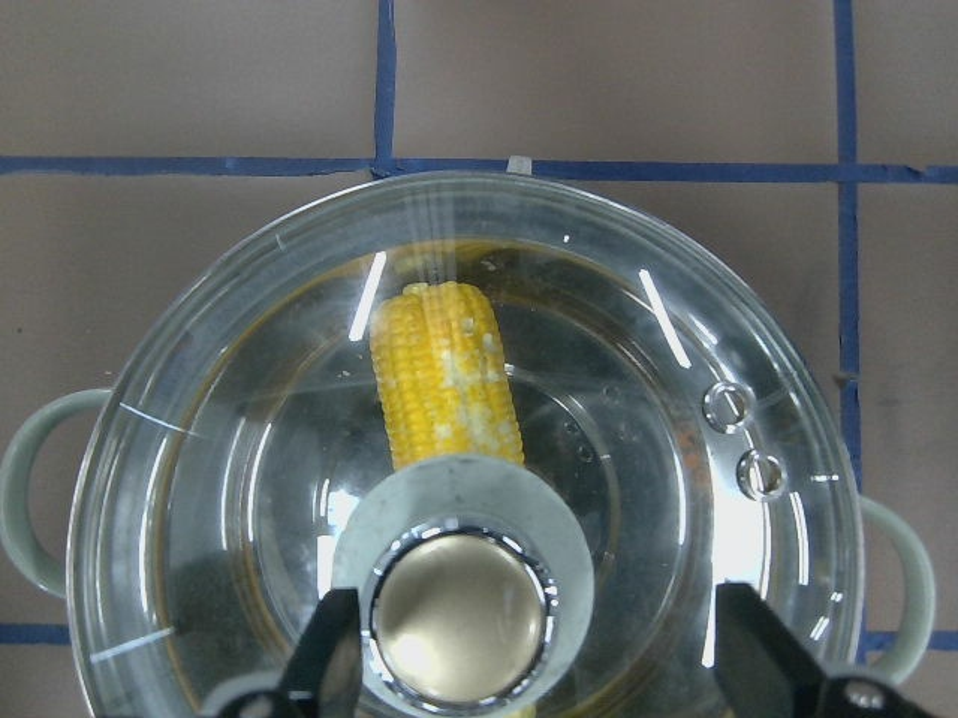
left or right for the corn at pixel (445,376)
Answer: left
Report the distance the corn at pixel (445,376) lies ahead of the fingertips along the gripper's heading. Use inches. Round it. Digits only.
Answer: 4
